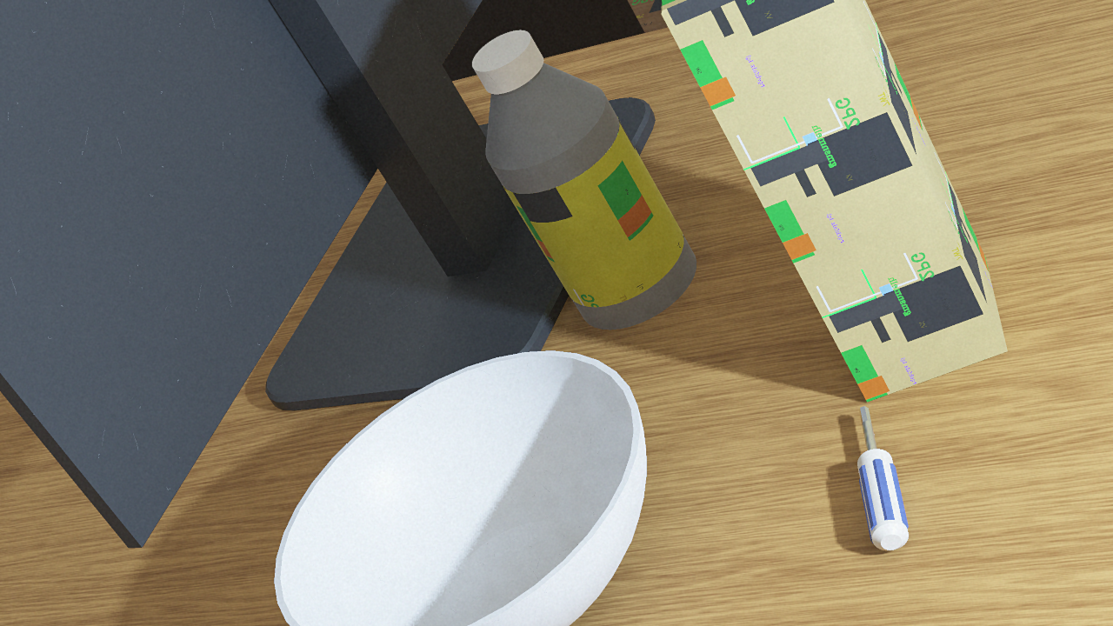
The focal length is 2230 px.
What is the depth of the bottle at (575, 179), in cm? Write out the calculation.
Real size ≈ 15.2 cm
Opposite edges: (493, 39), (656, 314)
Size in the image = √((656 - 493)² + (314 - 39)²) = 320 px
Distance = focal length × real size / size in the image = 2230 × 15.2 / 320 = 105.9 cm
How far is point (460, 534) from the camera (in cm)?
99.0
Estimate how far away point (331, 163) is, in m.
1.091
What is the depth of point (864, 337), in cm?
91.8
